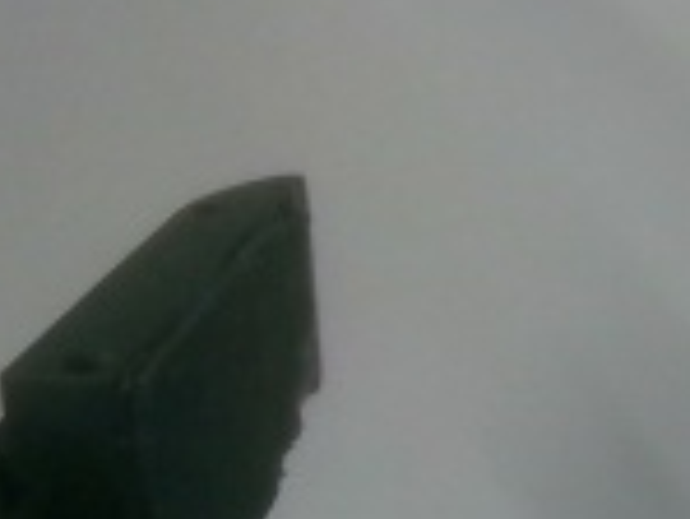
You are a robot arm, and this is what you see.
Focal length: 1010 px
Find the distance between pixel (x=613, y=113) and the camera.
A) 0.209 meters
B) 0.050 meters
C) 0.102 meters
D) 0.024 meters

A) 0.209 meters

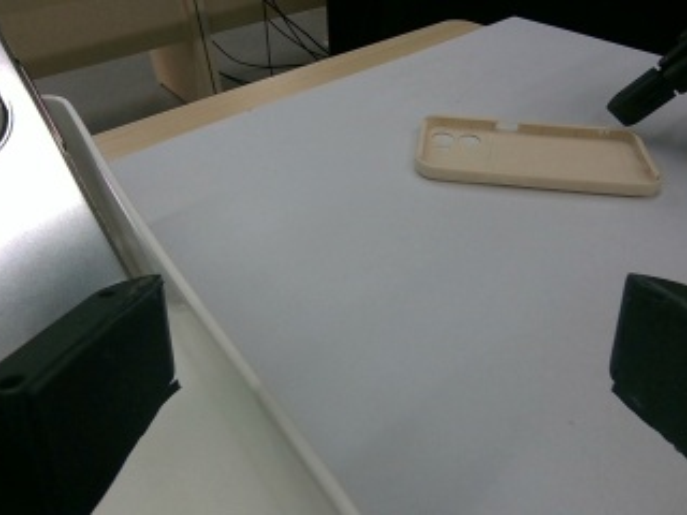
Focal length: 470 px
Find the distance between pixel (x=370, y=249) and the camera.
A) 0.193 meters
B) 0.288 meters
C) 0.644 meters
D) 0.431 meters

B) 0.288 meters

